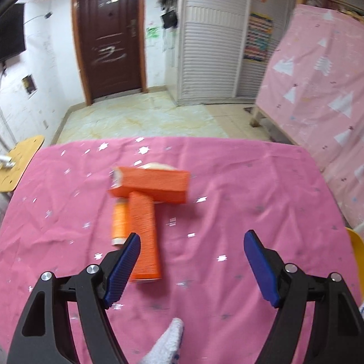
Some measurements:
[INFO] the small orange bottle at x=119, y=222 distance from viewpoint: 18 cm
[INFO] more distant of pixel x=244, y=304 / the pink starred tablecloth at x=245, y=195: the pink starred tablecloth at x=245, y=195
[INFO] viewer distance to pixel x=278, y=265: 7 cm
[INFO] est. distance pixel x=306, y=153 to the small orange bottle at x=119, y=222: 36 cm
[INFO] more distant: pixel x=257, y=49 or pixel x=153, y=96: pixel x=153, y=96
[INFO] farther of pixel x=306, y=153 and pixel x=233, y=83: pixel x=233, y=83
[INFO] real distance pixel x=46, y=202 to the pink starred tablecloth at x=245, y=195: 29 cm
